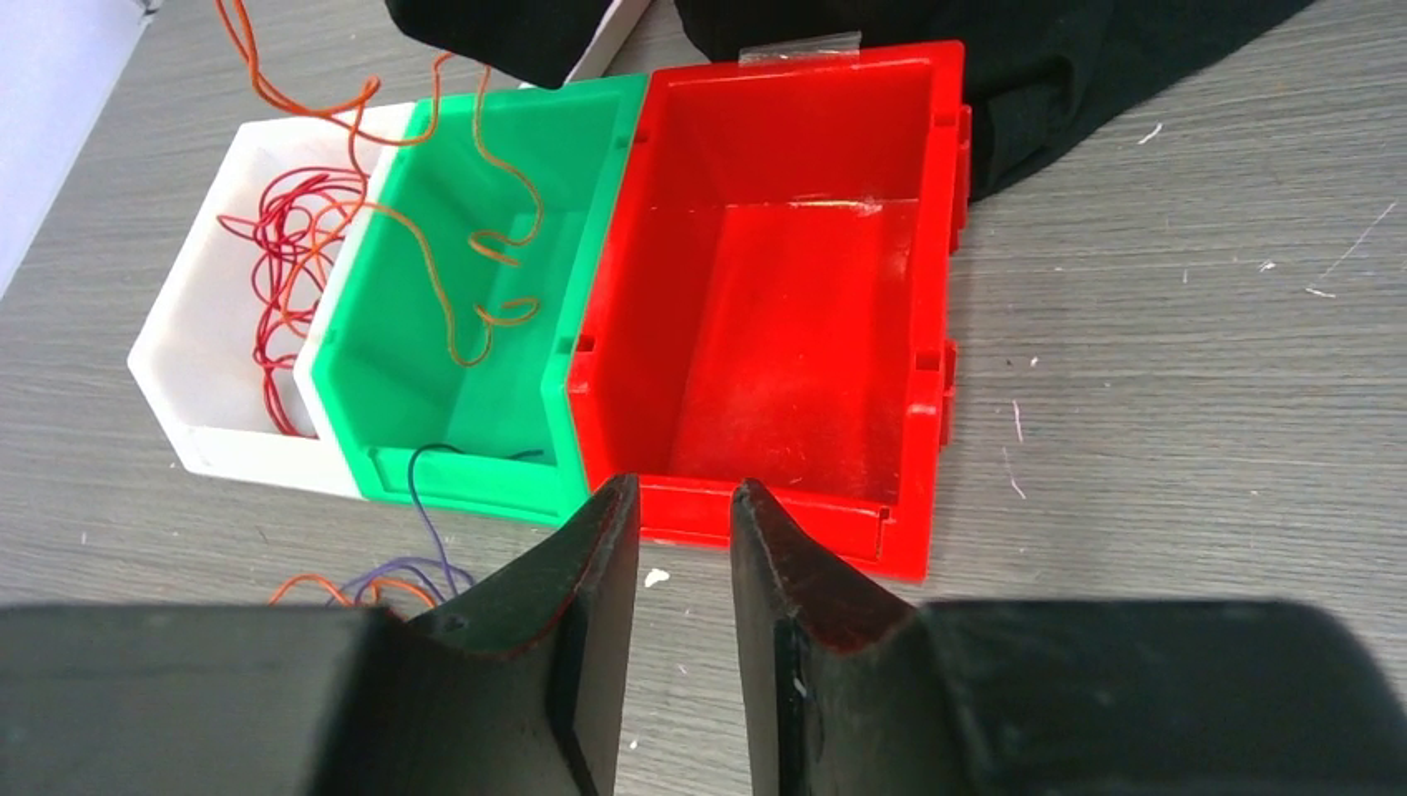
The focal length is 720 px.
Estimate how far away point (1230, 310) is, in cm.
25.9
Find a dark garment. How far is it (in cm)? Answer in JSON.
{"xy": [1072, 58], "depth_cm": 27.2}
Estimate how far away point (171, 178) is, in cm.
53.3
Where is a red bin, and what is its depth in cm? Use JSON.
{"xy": [764, 360], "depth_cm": 31.2}
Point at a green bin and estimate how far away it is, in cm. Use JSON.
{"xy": [407, 402], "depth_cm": 32.8}
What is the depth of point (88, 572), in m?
0.407
